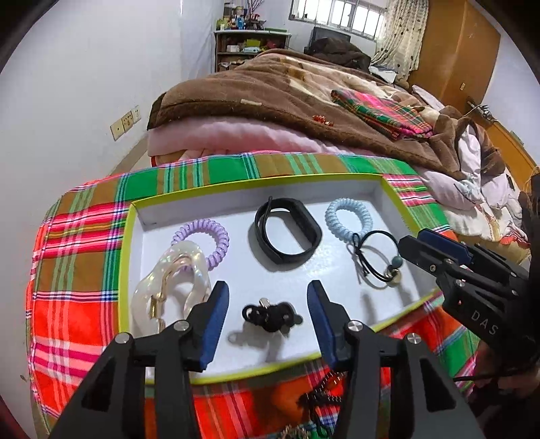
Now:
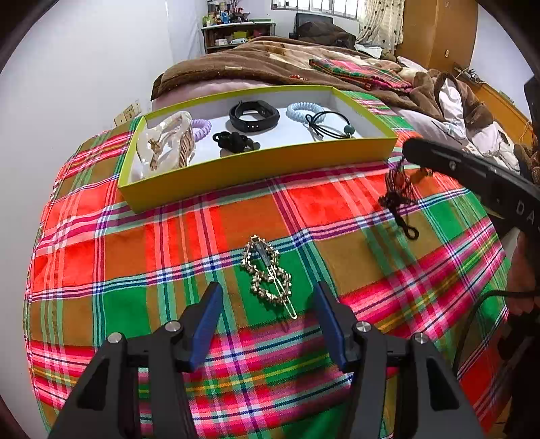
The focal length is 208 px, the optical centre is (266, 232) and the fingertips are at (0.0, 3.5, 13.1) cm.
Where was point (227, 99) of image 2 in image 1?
[251, 190]
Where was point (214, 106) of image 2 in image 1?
[233, 196]
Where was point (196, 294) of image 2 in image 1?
out of view
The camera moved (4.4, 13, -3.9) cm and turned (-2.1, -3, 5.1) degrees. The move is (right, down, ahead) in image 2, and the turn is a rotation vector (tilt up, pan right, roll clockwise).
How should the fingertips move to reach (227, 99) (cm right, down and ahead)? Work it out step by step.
Same point in image 1: (251, 190)
Lens distortion: too large to triangulate
Estimated depth ≈ 23.3 cm
Right of the camera ≈ -5.2 cm
Down from the camera ≈ -17.7 cm
From the fingertips = (right, down, depth) - fingertips = (-5.2, -17.7, 23.3) - (0.0, 3.5, 13.1) = (-5.2, -21.2, 10.2) cm
Between the fingers? no
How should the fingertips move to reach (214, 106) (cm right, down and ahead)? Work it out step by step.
Same point in image 1: (233, 196)
Lens distortion: too large to triangulate
Estimated depth ≈ 23.4 cm
Right of the camera ≈ -7.0 cm
Down from the camera ≈ -16.8 cm
From the fingertips = (right, down, depth) - fingertips = (-7.0, -16.8, 23.4) - (0.0, 3.5, 13.1) = (-7.0, -20.3, 10.3) cm
Between the fingers? no
